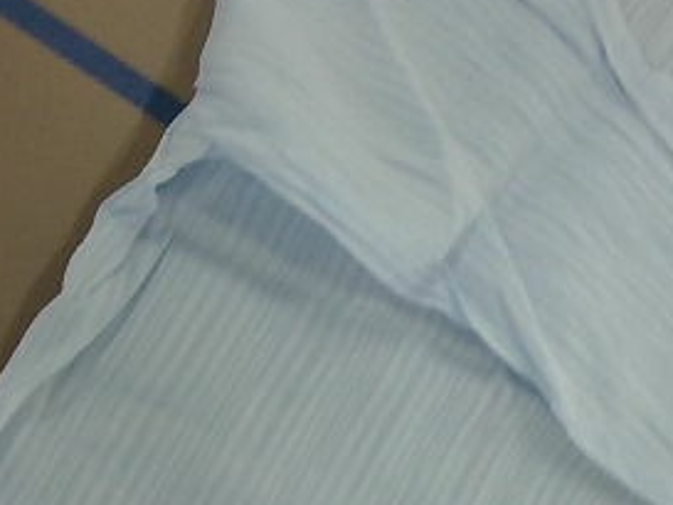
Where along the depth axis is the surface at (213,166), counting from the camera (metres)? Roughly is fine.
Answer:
0.37 m
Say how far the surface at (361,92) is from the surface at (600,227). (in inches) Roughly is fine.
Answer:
4 in
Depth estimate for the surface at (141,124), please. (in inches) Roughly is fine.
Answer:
14 in
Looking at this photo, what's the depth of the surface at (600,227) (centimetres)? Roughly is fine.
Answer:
41 cm
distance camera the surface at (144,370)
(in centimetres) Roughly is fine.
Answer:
35 cm
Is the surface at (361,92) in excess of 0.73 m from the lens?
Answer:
No
